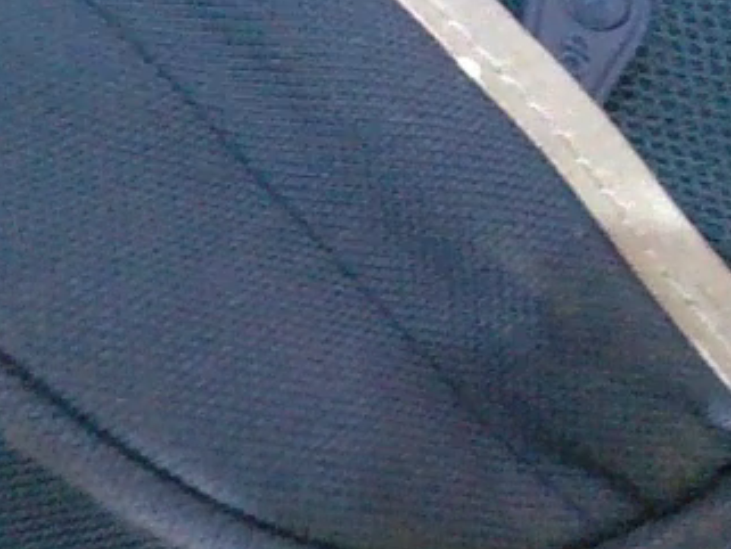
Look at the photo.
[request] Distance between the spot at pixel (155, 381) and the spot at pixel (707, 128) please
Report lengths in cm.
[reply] 6.0 cm
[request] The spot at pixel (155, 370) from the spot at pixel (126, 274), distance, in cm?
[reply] 0.9 cm
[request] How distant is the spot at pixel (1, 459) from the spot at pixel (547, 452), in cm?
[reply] 6.1 cm
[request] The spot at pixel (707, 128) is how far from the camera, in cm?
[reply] 9.0 cm
